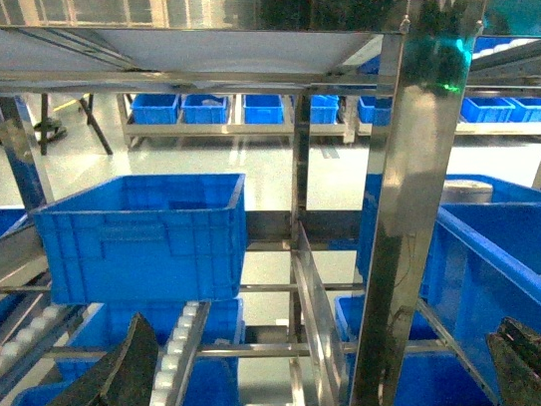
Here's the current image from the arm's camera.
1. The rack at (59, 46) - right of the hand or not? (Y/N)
N
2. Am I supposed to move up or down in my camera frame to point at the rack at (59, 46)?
up
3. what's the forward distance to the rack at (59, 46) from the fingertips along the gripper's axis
24.0 centimetres
